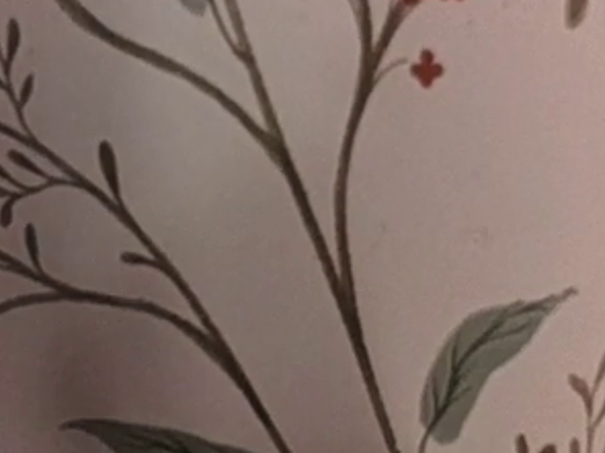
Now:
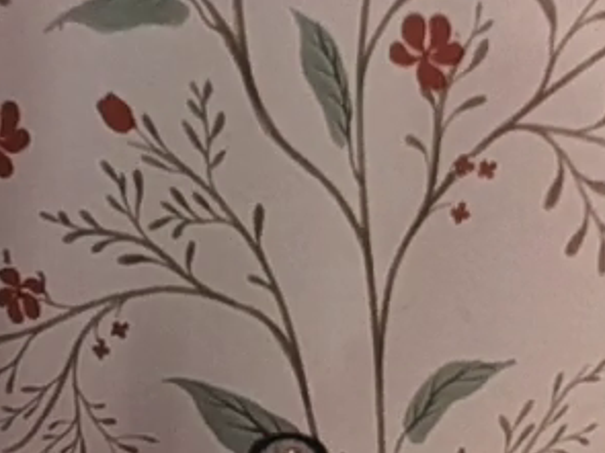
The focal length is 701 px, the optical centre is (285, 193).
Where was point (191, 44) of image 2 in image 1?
out of view
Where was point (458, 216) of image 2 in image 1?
[425, 75]
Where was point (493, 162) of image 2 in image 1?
out of view
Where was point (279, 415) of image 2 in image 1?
[232, 445]
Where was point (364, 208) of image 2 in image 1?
[264, 102]
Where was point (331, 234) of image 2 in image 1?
[224, 157]
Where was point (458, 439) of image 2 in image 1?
[511, 423]
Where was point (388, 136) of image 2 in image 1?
out of view
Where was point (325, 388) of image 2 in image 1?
[285, 395]
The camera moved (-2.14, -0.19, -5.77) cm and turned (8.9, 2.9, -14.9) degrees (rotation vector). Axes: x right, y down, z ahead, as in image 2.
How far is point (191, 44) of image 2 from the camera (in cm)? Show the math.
Match in image 1: out of view, so can't triangulate
Depth by eye: about 14.4 cm
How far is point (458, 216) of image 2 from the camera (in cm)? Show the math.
Match in image 1: (425, 75)
Lens distortion: small
With the camera's turn undone = (425, 75) rotated by (-8.9, -2.9, 14.9) degrees = (399, 219)
Disparity in x = 399 - 458 = -59 px
Pixels from centre = 399 - 285 = 114 px
Depth = (focal length * move right - pixels from centre * move ahead) / disparity = (701 * (-2.14) - 114 * (-5.77)) / (-59) = (-1500.14 - (-657.78)) / (-59) = -842.36 / (-59) = 14.3 cm
